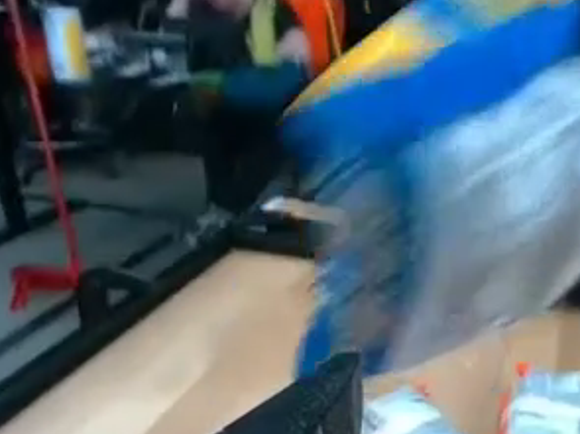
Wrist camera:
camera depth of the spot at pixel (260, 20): 2.4 metres
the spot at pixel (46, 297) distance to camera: 2.5 metres
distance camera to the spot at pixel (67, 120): 3.8 metres
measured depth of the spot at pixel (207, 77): 2.1 metres
